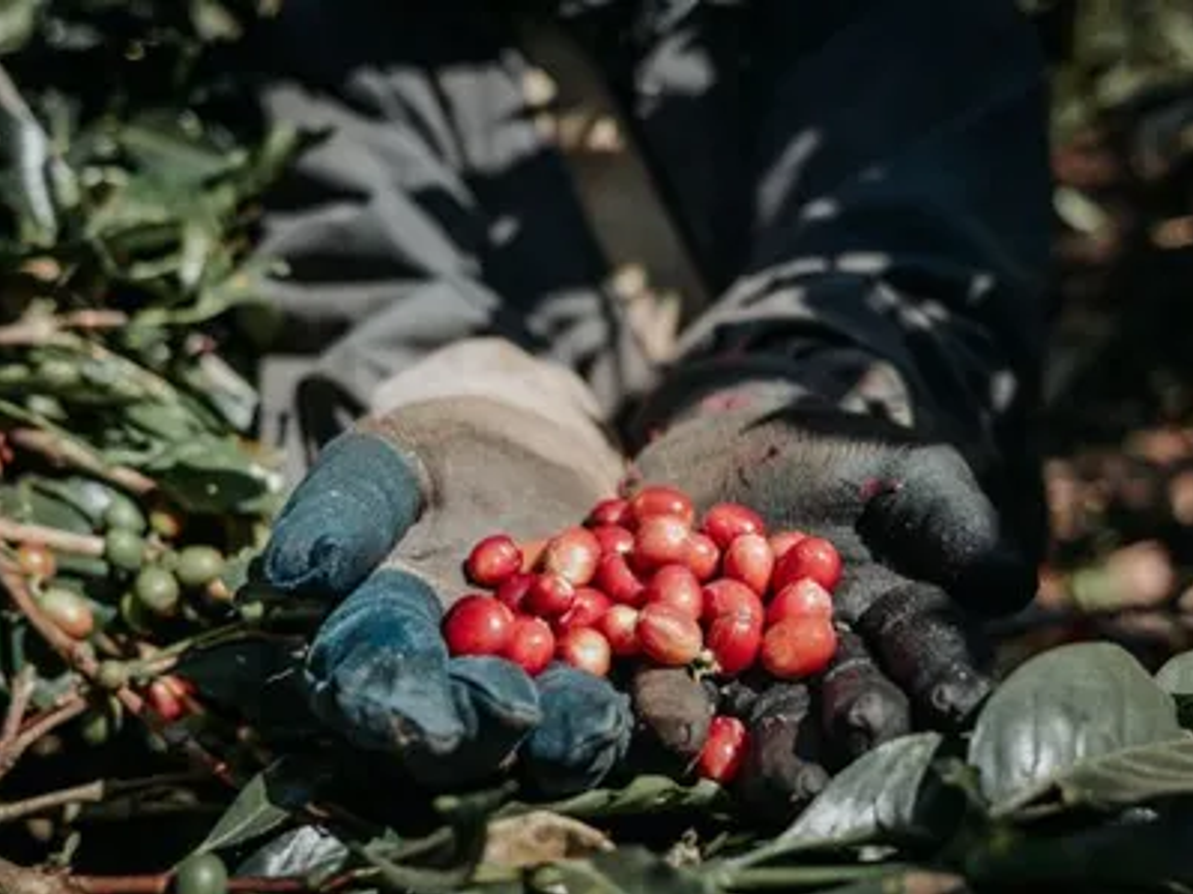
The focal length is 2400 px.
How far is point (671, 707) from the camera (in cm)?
54.3
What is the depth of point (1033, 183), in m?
0.838
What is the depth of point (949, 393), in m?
0.776
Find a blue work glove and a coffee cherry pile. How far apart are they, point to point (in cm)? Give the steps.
Blue work glove: pixel (414, 557), depth ≈ 59.5 cm
Coffee cherry pile: pixel (656, 596), depth ≈ 59.1 cm
Offset across the image ≈ 6.1 cm
Depth offset = 59.5 - 59.1 = 0.4 cm
Total distance = sqrt(offset across the image^2 + depth offset^2) = sqrt(6.1^2 + 0.4^2) = 6.1 cm
